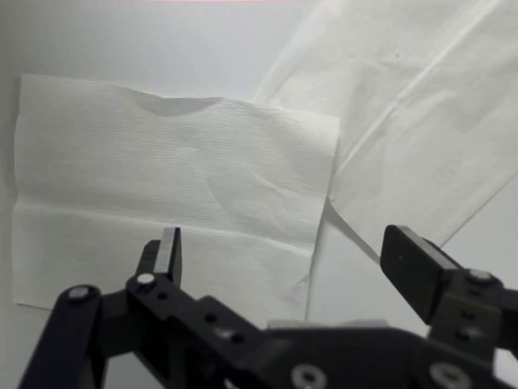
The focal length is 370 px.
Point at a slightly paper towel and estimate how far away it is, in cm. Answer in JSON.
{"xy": [139, 162], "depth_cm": 23.7}
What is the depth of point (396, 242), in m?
0.149
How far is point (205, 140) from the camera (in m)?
0.233
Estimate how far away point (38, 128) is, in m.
0.238
